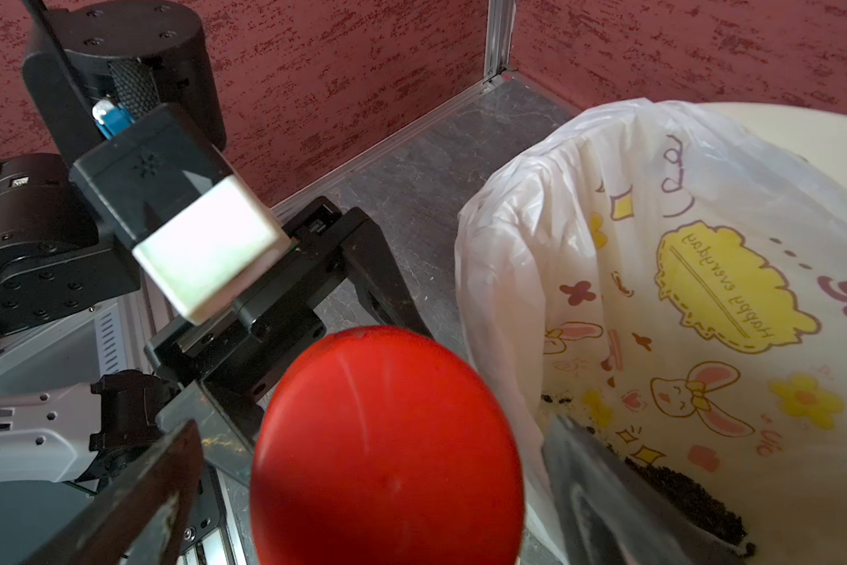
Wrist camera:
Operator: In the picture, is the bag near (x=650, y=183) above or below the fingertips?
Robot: In the picture, the bag near (x=650, y=183) is above the fingertips.
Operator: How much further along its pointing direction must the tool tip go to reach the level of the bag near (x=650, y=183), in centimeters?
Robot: Still 17 centimeters.
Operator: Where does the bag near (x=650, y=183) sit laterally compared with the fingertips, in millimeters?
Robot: Around 183 millimeters to the right.
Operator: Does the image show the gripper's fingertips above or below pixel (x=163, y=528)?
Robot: The gripper's fingertips appear above pixel (x=163, y=528) in the image.
